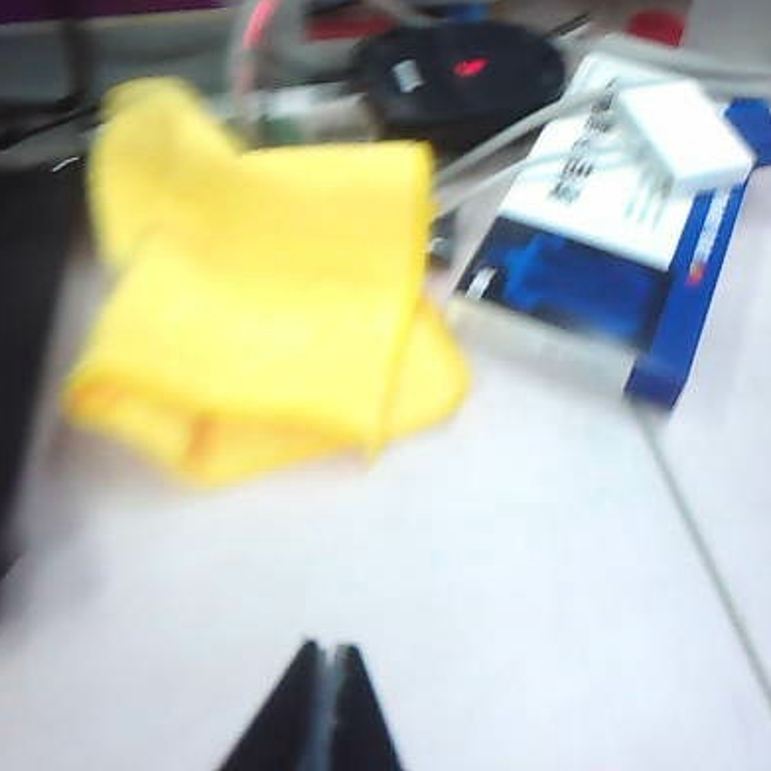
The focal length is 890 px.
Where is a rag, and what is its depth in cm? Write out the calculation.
Location: (265, 280)
Edges: (258, 475), (292, 145)
Size in pixels = √((292 - 258)² + (475 - 145)²) = 332 px
Actual size ≈ 12.1 cm
Distance from the camera = focal length × actual size / size in pixels = 890 × 12.1 / 332 = 32.4 cm
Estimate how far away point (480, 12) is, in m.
0.50
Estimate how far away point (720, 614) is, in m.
0.29
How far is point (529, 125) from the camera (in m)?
0.42
